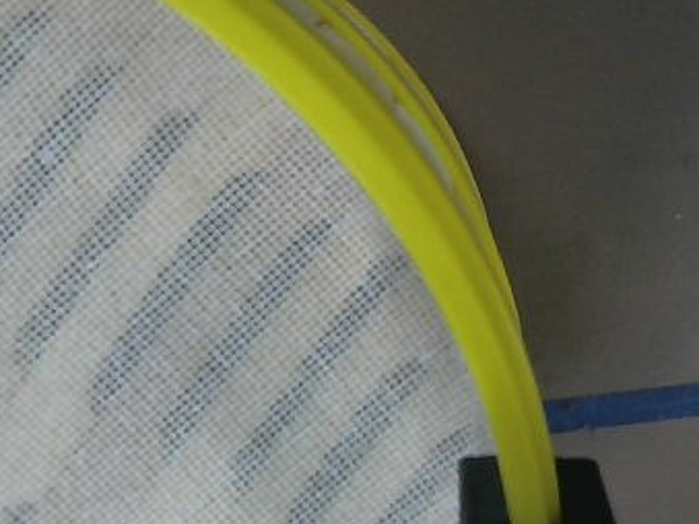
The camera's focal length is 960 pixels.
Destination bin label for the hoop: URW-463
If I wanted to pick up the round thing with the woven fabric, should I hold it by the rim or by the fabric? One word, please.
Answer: Rim
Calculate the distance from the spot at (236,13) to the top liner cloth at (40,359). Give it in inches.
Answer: 3.1 in.
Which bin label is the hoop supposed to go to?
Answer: The hoop should go to the bin labelled URW-463.
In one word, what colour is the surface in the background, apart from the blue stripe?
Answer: Grey
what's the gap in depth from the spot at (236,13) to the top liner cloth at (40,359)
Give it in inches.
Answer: 2.0 in.
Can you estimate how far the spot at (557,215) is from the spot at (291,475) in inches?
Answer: 4.4 in.
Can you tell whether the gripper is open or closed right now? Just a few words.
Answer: Can't tell from this view
